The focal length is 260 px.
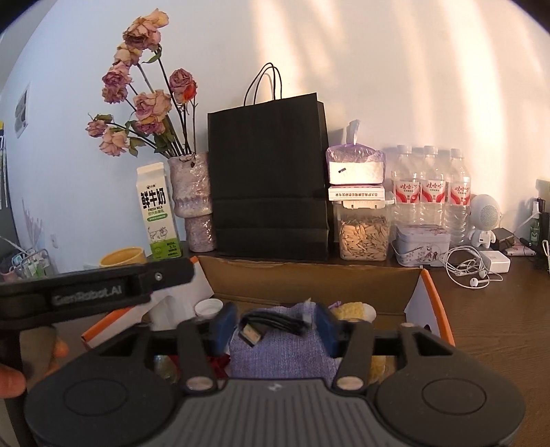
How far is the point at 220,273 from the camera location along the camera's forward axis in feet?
1.252

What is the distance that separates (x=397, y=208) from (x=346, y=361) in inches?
19.46

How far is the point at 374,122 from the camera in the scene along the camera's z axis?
0.487m

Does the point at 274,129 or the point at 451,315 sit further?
the point at 274,129

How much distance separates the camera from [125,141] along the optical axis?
0.484 meters

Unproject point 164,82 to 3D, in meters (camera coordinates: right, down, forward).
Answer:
(-0.336, -0.499, 0.594)

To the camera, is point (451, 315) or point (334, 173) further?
point (334, 173)

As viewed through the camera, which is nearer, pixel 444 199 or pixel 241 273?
pixel 241 273

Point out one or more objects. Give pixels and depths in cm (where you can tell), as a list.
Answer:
- purple cloth [275,358]: 20.5 cm
- black cable [271,323]

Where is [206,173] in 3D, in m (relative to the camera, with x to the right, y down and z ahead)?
(-0.160, -0.171, 0.550)

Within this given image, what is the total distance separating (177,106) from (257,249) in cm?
36.0

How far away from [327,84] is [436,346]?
585 mm

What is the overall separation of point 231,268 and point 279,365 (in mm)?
198

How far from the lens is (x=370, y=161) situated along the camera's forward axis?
0.403 m

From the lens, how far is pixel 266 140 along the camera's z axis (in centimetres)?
47.4

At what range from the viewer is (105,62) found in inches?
25.05

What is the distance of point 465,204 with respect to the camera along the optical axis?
43.3 centimetres

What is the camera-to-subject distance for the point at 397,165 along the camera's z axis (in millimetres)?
485
